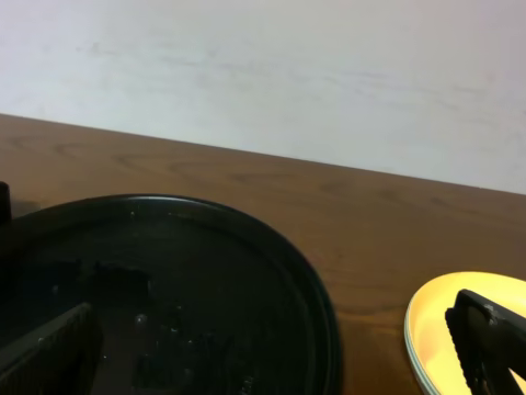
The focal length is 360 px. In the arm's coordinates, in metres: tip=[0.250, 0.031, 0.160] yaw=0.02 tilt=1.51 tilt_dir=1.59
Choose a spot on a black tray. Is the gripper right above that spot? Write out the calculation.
Black tray: pixel (192, 274)
Going straight down, the gripper lands: below the picture
Error right in the picture: about -0.062 m
Error up in the picture: about 0.209 m
Picture right, in the arm's axes = (cos(yaw), sin(yaw)) = (cos(0.02), sin(0.02)) = (1.000, 0.020)
Picture up, in the arm's axes = (-sin(yaw), cos(yaw)) = (-0.020, 1.000)
Move = error right * picture right + error up * picture up = -0.062 * (1.000, 0.020) + 0.209 * (-0.020, 1.000) = (-0.066, 0.208) m
New position = tip + move = (0.250, 0.031) + (-0.066, 0.208) = (0.184, 0.239) m
Distance to move = sqrt((-0.066)^2 + 0.208^2) = 0.218 m
Lined up (within 0.02 m)? 0.218 >= 0.02, so no
